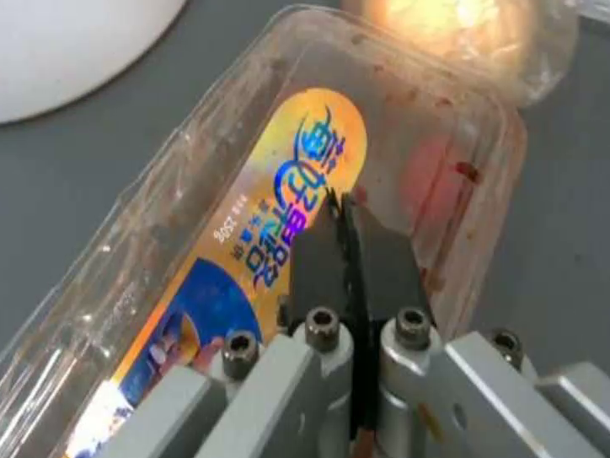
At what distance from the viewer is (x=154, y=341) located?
0.127 m

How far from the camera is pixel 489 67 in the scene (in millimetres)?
163

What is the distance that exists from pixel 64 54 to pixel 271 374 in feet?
0.580

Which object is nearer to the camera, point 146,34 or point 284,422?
point 284,422

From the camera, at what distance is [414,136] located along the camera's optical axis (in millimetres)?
148

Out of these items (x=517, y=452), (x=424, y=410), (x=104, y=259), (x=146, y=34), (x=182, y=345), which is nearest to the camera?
(x=517, y=452)

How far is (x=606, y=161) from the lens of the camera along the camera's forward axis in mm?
169

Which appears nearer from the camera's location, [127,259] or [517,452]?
[517,452]

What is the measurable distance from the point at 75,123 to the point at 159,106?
0.042 m

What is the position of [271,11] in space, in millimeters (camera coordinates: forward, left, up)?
(223, 18, 89)

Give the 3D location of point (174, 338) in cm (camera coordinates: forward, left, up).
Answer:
(12.6, 4.0, -2.5)

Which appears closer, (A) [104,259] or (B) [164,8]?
(A) [104,259]

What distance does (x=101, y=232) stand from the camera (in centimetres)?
17.5

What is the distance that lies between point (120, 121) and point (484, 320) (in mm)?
176

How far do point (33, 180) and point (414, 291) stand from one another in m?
0.180

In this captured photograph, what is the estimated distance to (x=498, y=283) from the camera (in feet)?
0.498

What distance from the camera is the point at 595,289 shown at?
14.7 centimetres

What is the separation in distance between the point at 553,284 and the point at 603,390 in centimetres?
8.7

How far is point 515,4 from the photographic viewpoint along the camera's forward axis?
16.0cm

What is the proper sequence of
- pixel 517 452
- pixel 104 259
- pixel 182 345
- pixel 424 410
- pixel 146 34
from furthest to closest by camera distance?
pixel 146 34, pixel 104 259, pixel 182 345, pixel 424 410, pixel 517 452

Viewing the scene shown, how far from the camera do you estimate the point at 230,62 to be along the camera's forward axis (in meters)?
0.209

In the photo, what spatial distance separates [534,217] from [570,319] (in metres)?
0.033

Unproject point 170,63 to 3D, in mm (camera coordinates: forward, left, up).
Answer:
(214, 70, 65)
